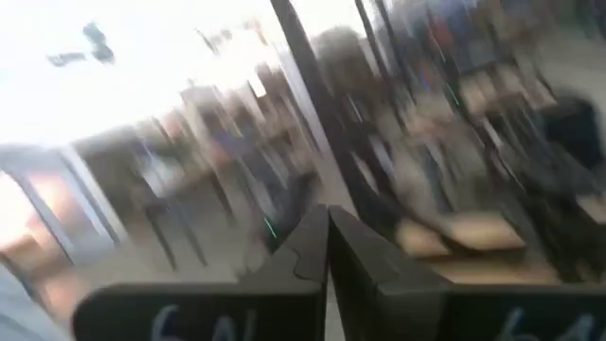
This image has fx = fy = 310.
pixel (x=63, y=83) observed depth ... 2157 millimetres
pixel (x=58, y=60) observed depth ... 2145 millimetres
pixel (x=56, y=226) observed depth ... 2194 millimetres
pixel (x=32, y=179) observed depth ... 2141 millimetres
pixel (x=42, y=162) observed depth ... 2161 millimetres
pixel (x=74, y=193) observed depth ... 2242 millimetres
